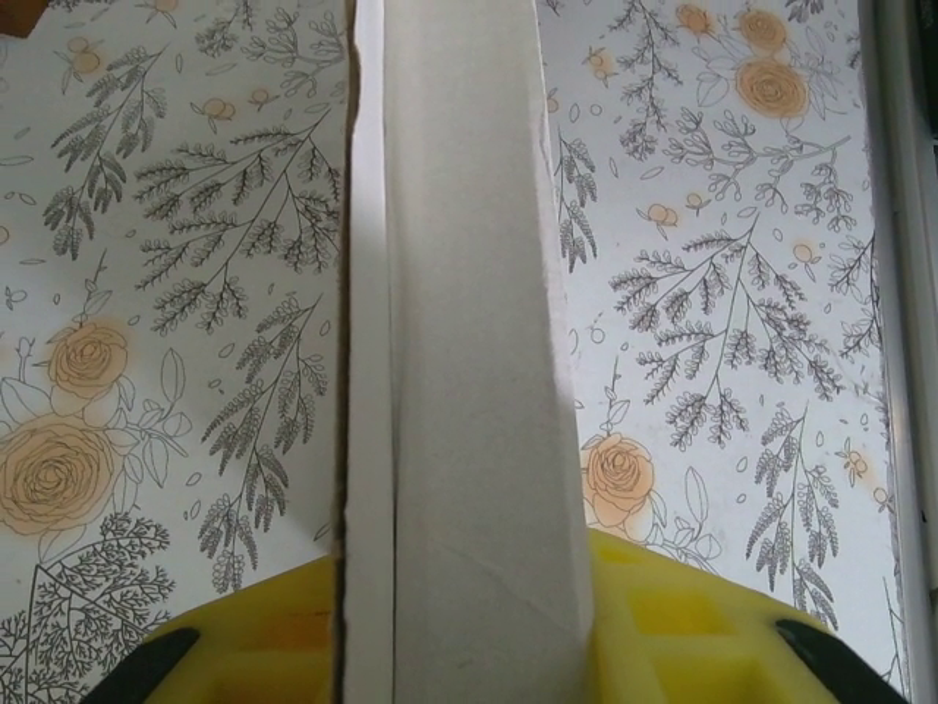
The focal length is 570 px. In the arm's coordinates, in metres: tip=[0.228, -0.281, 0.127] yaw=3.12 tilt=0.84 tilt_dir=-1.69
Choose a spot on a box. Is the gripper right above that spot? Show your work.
Box: pixel (462, 294)
Going straight down, the gripper lands at: (484, 561)
Gap right in the picture ≈ -0.006 m
Gap up in the picture ≈ 0.034 m
Picture right, in the arm's axes = (cos(yaw), sin(yaw)) = (cos(3.12), sin(3.12)) = (-1.000, 0.022)
Picture up, in the arm's axes = (-sin(yaw), cos(yaw)) = (-0.022, -1.000)
Move = gap right × picture right + gap up × picture up = -0.006 × (-1.000, 0.022) + 0.034 × (-0.022, -1.000) = (0.005, -0.034) m
New position = tip + move = (0.228, -0.281) + (0.005, -0.034) = (0.233, -0.315) m
Length of the move = √(0.005² + (-0.034)²) = 0.034 m
Lined up (within 0.02 m)? 0.034 ≥ 0.02, so no
